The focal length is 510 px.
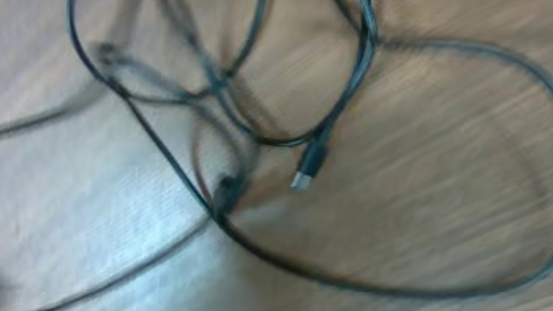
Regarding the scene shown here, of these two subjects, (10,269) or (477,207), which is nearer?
(477,207)

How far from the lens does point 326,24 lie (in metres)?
0.244

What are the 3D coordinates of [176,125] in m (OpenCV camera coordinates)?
(-0.053, -0.016, 0.291)

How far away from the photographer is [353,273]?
0.767ft

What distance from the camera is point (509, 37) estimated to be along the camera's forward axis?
0.656 ft

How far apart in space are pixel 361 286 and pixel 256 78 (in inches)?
4.53

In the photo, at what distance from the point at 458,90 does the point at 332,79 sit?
0.060 meters

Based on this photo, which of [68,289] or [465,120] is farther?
[68,289]

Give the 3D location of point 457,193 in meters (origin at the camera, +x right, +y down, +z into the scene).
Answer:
(0.077, 0.016, 0.209)

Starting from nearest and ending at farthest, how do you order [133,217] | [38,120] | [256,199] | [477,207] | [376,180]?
1. [477,207]
2. [376,180]
3. [256,199]
4. [133,217]
5. [38,120]

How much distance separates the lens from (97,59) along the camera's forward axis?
0.324 m

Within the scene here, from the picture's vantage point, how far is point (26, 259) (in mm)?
353

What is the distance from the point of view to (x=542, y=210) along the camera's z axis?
19.1 cm

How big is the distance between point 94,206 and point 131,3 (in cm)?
12.0

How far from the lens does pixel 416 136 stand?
0.721 ft

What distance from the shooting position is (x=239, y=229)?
0.878 ft

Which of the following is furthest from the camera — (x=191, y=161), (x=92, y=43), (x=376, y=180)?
(x=92, y=43)

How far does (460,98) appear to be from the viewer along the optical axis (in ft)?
0.689

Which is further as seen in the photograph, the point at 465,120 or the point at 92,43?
the point at 92,43

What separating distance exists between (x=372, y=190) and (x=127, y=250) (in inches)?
6.07

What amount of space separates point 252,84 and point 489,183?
12.7cm

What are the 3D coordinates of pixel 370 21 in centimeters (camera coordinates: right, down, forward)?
(4.3, -6.1, 23.2)

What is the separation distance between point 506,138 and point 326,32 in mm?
98
